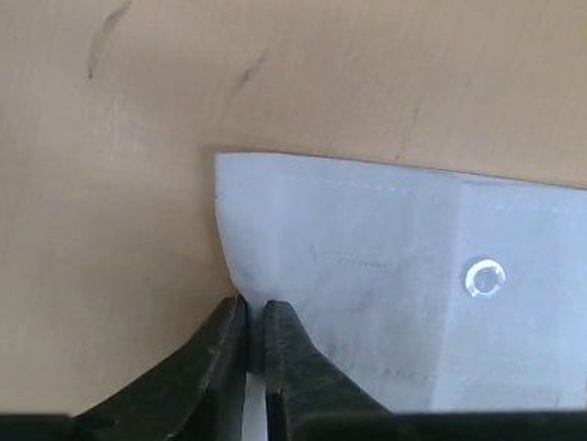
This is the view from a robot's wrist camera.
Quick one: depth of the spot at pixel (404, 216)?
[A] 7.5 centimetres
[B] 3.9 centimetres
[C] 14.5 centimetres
[C] 14.5 centimetres
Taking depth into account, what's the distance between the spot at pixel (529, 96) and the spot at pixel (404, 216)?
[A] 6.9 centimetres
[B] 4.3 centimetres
[B] 4.3 centimetres
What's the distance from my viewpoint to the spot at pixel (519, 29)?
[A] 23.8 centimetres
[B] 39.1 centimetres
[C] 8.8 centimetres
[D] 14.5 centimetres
[D] 14.5 centimetres
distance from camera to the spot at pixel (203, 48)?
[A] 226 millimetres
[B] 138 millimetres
[B] 138 millimetres
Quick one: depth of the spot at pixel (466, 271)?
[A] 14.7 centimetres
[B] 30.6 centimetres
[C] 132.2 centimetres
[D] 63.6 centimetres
[A] 14.7 centimetres
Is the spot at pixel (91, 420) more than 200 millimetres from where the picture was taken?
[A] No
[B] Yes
[A] No
